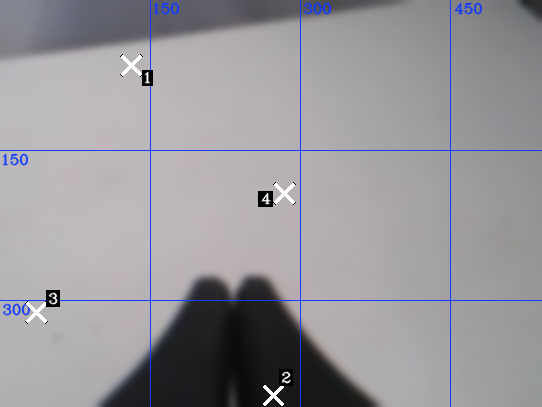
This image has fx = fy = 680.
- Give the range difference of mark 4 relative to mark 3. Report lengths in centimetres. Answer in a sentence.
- Relative to mark 3, mark 4 is further back by 7.1 cm.
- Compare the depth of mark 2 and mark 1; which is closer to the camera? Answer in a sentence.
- Comparing mark 2 with mark 1, the nearer to the camera is mark 2.
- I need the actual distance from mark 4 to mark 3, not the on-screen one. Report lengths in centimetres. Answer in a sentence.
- The straight-line distance between mark 4 and mark 3 is 17.2 cm.
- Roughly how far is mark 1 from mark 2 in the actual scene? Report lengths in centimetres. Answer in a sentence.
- In the real scene, mark 1 and mark 2 are separated by 58.3 cm, point to point.
